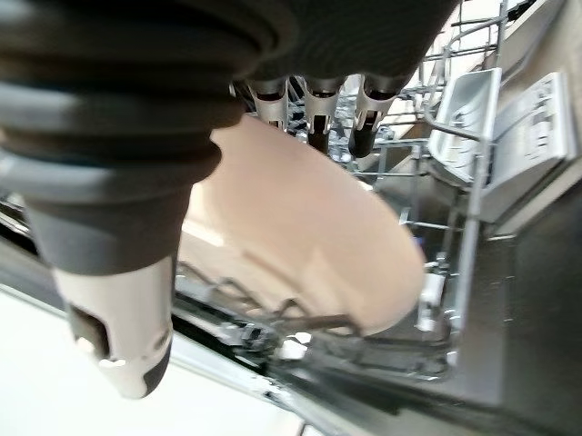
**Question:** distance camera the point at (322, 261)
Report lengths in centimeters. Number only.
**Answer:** 10.5

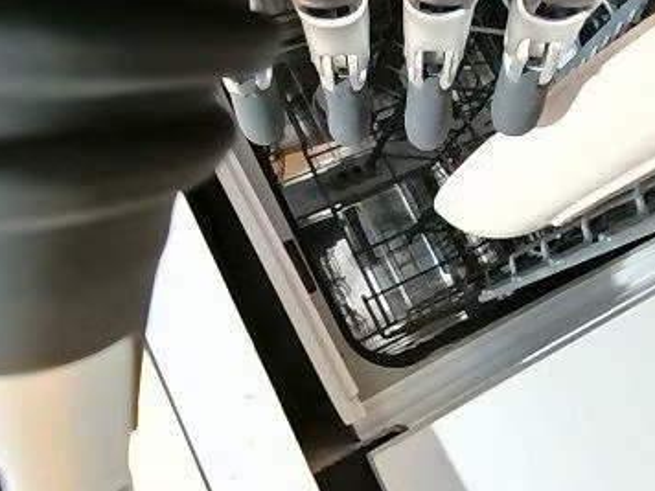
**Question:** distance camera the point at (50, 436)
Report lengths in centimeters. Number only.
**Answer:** 7.5

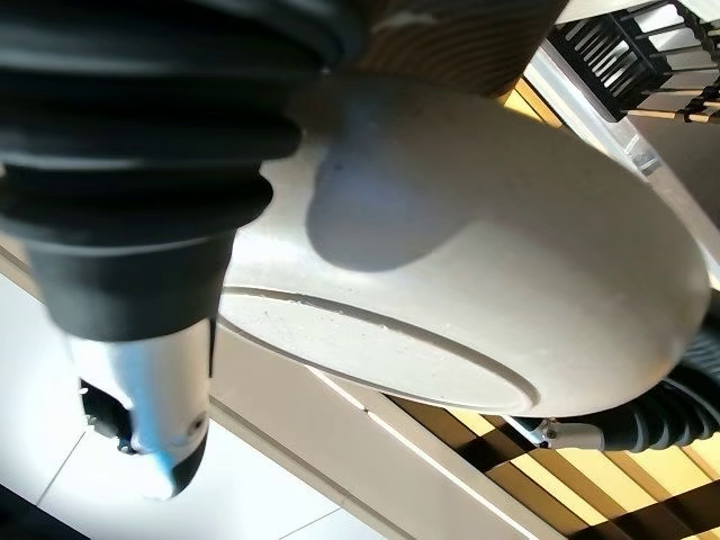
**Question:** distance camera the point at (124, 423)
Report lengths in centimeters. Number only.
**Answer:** 7.4

